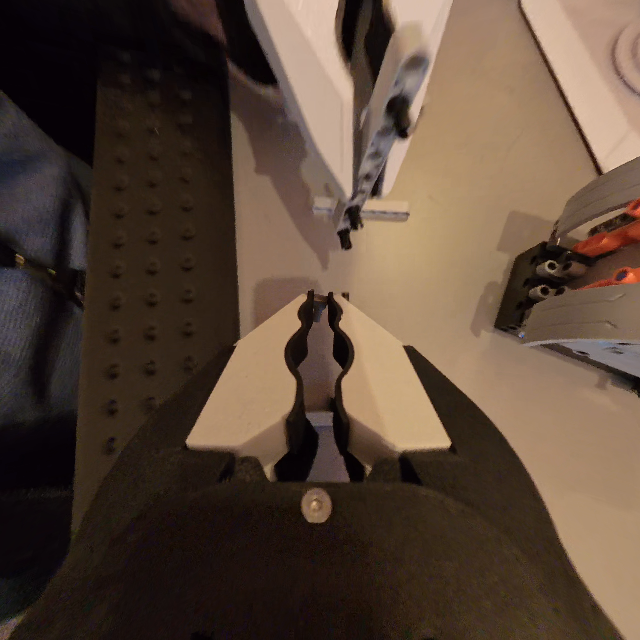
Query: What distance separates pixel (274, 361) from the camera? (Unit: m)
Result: 0.087 m
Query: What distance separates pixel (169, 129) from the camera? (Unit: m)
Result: 0.194 m
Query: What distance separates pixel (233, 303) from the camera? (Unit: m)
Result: 0.184 m
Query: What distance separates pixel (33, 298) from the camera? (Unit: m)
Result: 0.170 m
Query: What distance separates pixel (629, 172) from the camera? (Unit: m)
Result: 0.122 m
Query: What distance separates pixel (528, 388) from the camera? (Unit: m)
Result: 0.176 m
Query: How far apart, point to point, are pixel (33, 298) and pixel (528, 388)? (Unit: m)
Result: 0.323 m
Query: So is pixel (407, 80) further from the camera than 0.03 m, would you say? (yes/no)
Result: yes
